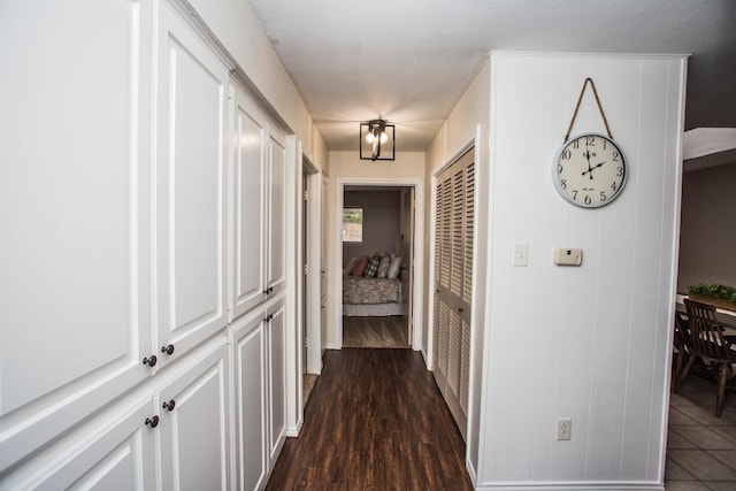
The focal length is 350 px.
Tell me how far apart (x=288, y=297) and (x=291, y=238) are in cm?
39

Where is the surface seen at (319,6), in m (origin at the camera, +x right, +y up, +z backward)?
(-0.20, 0.98, -1.42)

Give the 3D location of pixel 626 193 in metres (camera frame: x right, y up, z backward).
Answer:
(1.34, 0.27, -1.80)

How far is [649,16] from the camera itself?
56.9 inches

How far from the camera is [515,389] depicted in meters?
1.85

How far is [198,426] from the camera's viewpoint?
116 cm

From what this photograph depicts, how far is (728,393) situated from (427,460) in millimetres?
3062

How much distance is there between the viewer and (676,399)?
118 inches

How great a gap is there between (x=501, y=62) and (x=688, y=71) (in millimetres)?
1131

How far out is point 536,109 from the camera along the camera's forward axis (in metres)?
1.79

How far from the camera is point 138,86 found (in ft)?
2.69

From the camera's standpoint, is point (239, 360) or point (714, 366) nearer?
point (239, 360)

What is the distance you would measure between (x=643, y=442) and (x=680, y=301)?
3.76m

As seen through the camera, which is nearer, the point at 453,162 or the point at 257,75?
the point at 257,75

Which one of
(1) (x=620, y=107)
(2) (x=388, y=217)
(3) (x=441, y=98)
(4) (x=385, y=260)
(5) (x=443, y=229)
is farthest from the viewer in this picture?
(2) (x=388, y=217)

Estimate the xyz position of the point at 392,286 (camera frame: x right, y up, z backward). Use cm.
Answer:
(39, -65, -542)

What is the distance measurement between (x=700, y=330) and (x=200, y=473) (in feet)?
12.4

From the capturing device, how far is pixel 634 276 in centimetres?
182

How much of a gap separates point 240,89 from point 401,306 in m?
4.46

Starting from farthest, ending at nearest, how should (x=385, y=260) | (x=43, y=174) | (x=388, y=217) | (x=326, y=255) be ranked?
1. (x=388, y=217)
2. (x=385, y=260)
3. (x=326, y=255)
4. (x=43, y=174)

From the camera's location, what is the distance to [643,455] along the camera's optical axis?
1.87 m

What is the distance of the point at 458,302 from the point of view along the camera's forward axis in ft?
8.32

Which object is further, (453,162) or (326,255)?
(326,255)
